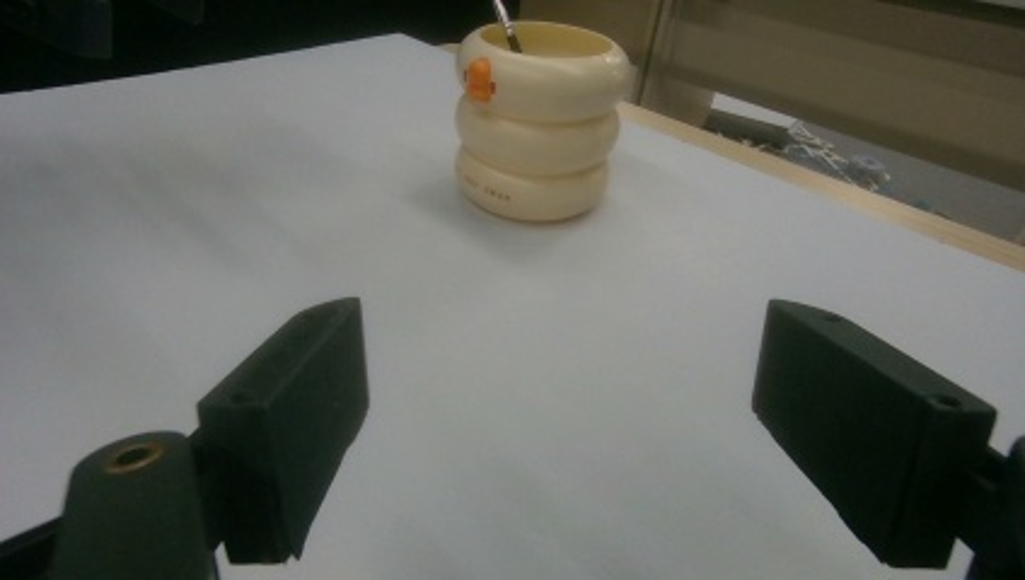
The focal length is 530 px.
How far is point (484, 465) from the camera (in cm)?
20.0
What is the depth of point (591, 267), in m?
0.301
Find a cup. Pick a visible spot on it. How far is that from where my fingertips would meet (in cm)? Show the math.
Where the fingertips would meet: at (553, 320), depth ≈ 11.2 cm
Cup: at (535, 112), depth ≈ 27.9 cm
Forward = object depth - fingertip depth = 27.9 - 11.2 = 16.7 cm
Right of the fingertips ≈ 0.4 cm
Down from the fingertips ≈ -10.1 cm
Straight-line distance = √(forward² + right² + down²) = √(16.7² + 0.4² + (-10.1)²) = 19.5 cm
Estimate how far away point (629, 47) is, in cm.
142.5
